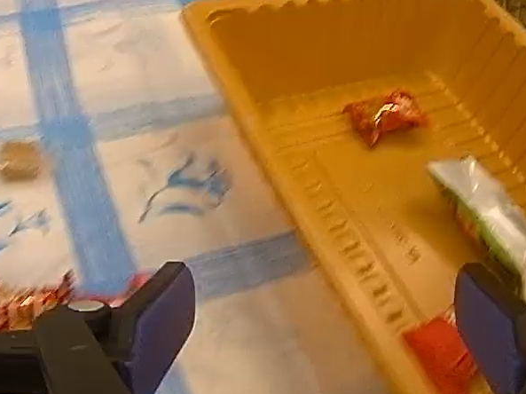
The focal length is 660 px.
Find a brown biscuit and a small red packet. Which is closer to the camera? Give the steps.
Brown biscuit: at (19, 161), depth: about 32.5 cm
Small red packet: at (382, 114), depth: about 40.3 cm
Compare the depths: 32.5 < 40.3
Answer: brown biscuit
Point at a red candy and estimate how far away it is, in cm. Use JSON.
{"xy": [21, 299], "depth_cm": 26.5}
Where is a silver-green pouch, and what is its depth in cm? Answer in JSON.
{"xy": [509, 232], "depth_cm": 34.6}
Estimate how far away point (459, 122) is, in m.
0.44
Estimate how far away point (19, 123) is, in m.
0.36
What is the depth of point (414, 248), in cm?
35.6
